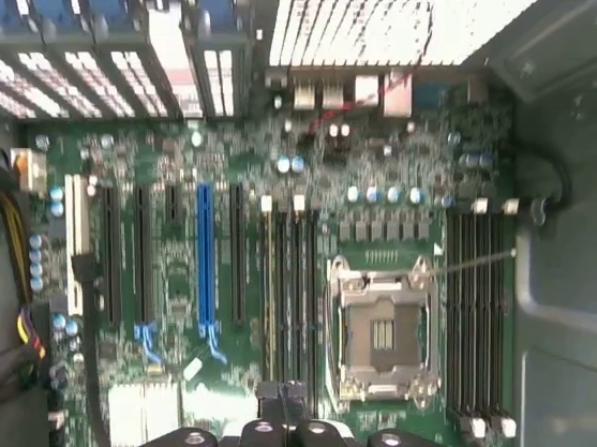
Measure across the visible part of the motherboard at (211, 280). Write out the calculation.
True span: about 31.8 cm
Edges: (31, 283), (513, 275)
Span in the image = sqrt((513 - 31)^2 + (283 - 275)^2) = 482 px
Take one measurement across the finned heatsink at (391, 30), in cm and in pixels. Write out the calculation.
True span: about 11.0 cm
Edges: (274, 30), (501, 30)
Span in the image = 501 - 274 = 227 px
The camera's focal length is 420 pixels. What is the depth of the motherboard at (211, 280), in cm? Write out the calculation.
Distance from the camera = focal length * true span / span in the image = 420 * 31.8 / 482 = 27.7 cm
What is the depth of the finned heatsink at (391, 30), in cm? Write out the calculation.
Distance from the camera = focal length * true span / span in the image = 420 * 11.0 / 227 = 20.4 cm
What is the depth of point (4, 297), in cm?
25.8
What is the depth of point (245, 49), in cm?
18.0
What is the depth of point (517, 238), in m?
0.284
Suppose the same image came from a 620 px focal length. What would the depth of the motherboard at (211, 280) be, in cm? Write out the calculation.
Distance from the camera = focal length * true span / span in the image = 620 * 31.8 / 482 = 40.9 cm
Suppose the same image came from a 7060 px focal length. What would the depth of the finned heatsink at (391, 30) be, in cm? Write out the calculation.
Distance from the camera = focal length * true span / span in the image = 7060 * 11.0 / 227 = 342.1 cm
